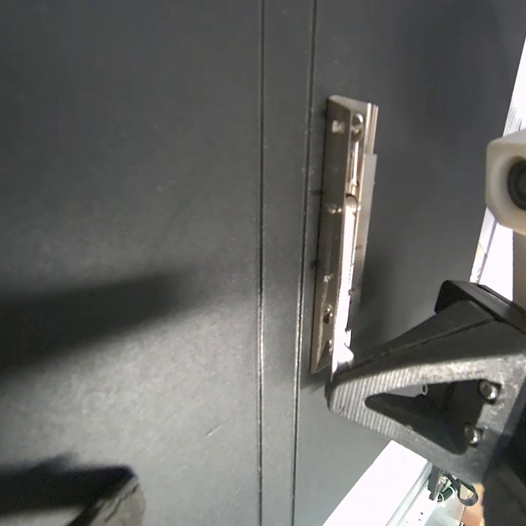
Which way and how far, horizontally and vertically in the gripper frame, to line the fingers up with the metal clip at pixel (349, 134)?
Right by 1.4 cm, up by 8.1 cm.
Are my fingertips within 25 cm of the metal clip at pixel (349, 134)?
Yes.
